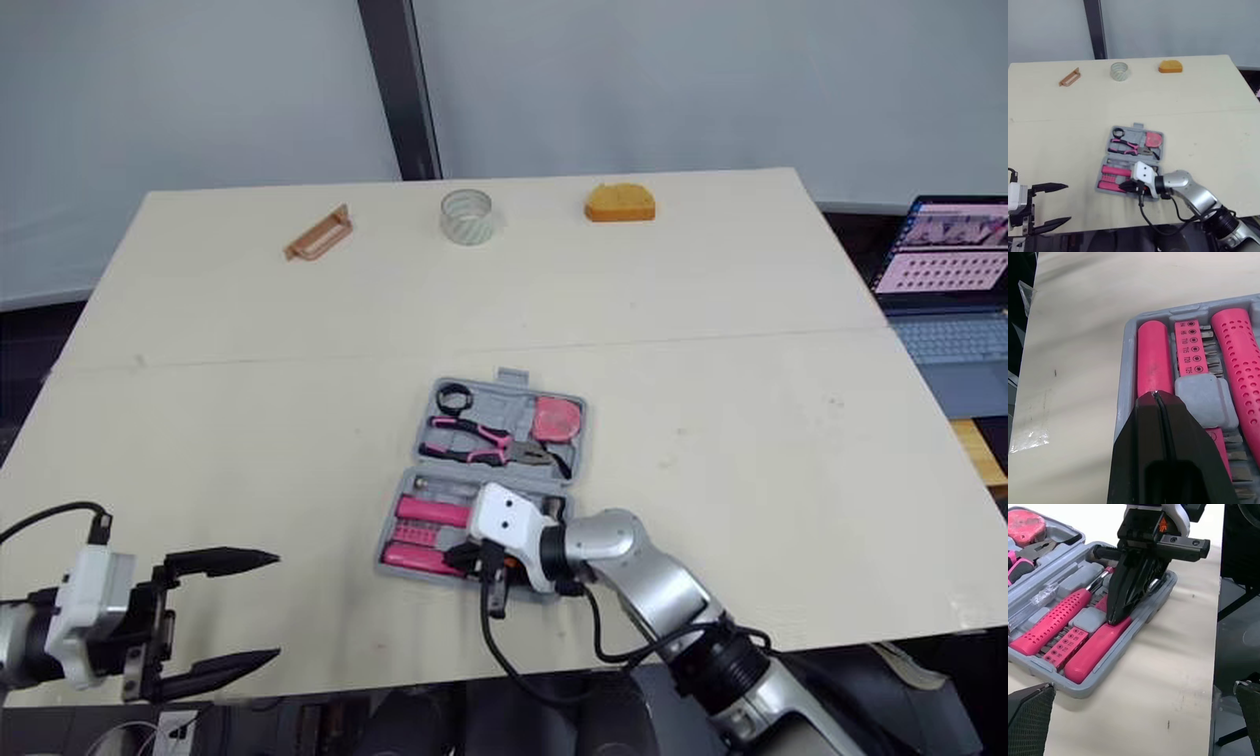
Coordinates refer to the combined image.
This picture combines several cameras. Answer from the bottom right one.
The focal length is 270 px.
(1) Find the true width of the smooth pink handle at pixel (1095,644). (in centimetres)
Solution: 2.0 cm
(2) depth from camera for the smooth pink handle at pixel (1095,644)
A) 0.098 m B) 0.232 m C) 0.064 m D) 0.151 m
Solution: B
